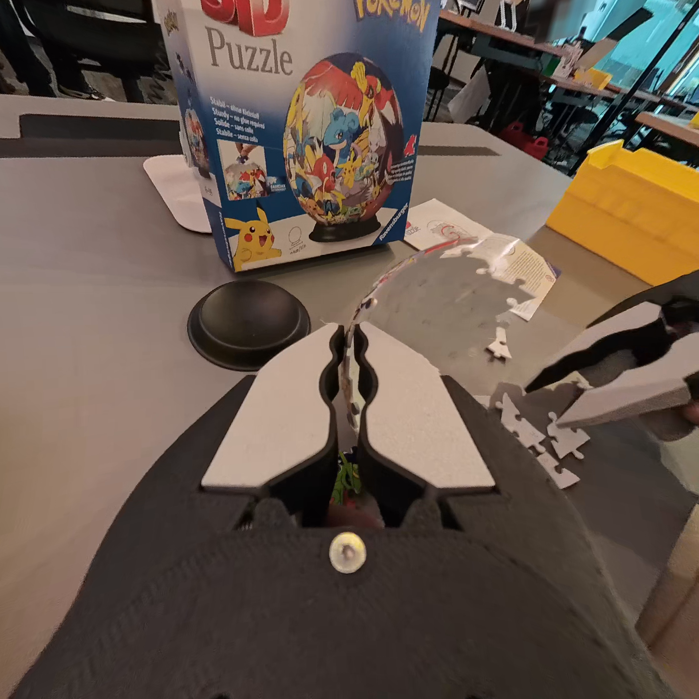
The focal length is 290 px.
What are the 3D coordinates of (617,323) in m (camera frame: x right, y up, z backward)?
(0.196, 0.019, -0.214)

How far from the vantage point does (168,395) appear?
0.602 ft

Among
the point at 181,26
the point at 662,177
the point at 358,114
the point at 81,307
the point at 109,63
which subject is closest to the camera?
the point at 181,26

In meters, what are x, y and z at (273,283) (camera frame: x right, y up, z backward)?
(-0.064, 0.055, -0.245)

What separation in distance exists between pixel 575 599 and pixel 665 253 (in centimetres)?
54.3

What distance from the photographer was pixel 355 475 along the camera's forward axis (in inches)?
6.74

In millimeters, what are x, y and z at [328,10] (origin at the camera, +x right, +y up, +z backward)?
(-13, 218, -189)

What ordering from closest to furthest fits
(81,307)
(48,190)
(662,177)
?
(81,307)
(48,190)
(662,177)

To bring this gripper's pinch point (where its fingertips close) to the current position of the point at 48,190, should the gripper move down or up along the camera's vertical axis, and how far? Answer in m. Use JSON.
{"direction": "up", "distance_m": 0.141}

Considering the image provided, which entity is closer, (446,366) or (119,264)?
(446,366)

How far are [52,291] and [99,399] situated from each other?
0.10 meters

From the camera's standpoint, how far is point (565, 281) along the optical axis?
0.38 metres

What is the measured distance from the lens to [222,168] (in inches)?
7.90

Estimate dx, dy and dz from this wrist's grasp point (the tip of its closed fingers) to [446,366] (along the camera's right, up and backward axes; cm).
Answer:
(6.7, -2.2, -6.1)

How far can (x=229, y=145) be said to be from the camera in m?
0.20

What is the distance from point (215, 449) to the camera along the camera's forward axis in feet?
0.23

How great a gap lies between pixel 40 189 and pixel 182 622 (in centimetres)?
40.6

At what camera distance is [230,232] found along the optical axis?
0.23 meters

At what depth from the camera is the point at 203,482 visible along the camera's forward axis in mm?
64

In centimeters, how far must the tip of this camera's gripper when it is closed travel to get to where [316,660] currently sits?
11.6

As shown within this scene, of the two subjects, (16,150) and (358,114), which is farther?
(16,150)

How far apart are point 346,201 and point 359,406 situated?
207mm

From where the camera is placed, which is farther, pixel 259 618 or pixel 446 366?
pixel 446 366

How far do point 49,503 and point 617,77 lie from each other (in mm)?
6761

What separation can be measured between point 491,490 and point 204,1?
0.26 metres

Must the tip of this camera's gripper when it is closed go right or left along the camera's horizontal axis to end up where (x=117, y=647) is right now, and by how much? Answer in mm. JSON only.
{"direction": "left", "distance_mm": 32}

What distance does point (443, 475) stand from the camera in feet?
0.21
